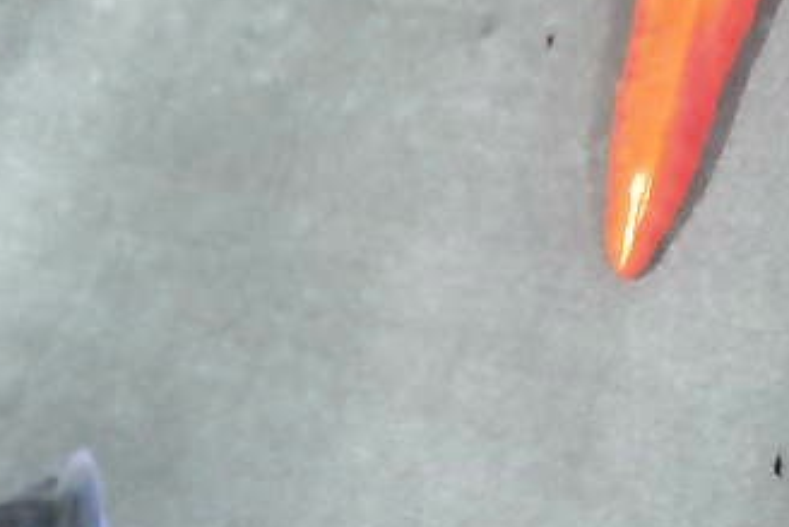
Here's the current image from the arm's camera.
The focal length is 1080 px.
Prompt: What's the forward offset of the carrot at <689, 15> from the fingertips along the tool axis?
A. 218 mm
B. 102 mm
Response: A. 218 mm

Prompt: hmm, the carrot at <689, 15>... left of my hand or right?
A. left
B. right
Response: B. right

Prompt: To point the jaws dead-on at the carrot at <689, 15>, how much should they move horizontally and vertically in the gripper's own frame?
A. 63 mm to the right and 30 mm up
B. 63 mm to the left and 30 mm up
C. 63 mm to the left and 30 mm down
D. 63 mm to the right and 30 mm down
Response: A. 63 mm to the right and 30 mm up

